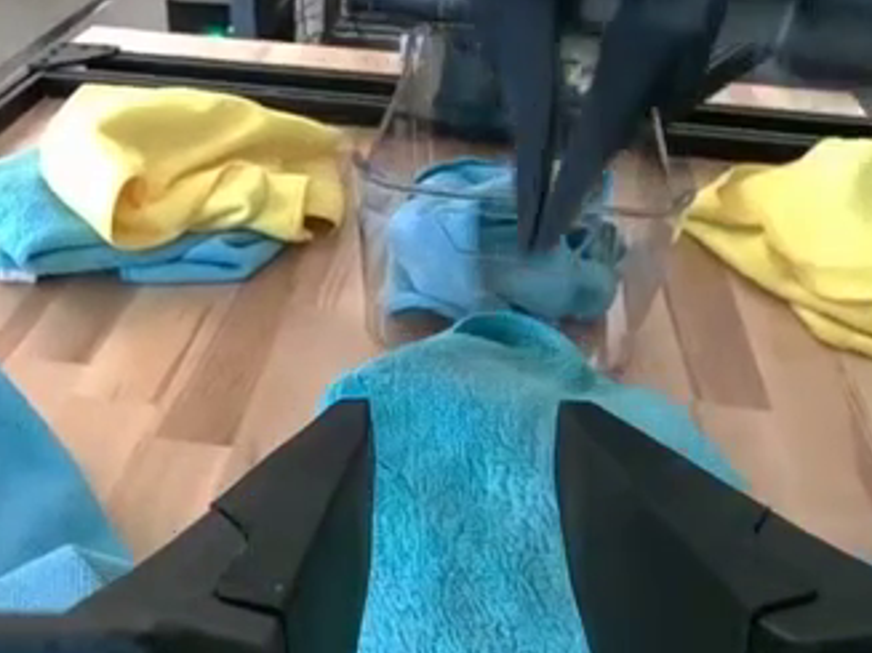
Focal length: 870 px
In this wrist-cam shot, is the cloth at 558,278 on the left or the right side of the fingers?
right

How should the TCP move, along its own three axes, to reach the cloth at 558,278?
right: 7.2 centimeters; down: 8.6 centimeters; forward: 32.0 centimeters

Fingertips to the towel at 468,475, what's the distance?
16.1 centimeters

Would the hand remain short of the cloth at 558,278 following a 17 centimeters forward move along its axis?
yes

